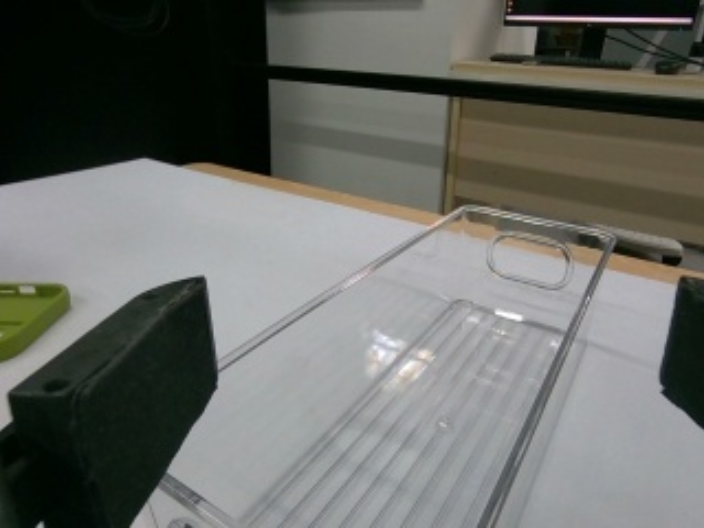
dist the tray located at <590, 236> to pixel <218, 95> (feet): 5.0
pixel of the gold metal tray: no gold metal tray visible
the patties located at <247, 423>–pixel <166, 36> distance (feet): not in the image
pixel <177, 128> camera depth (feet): 5.2
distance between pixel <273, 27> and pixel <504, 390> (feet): 5.6
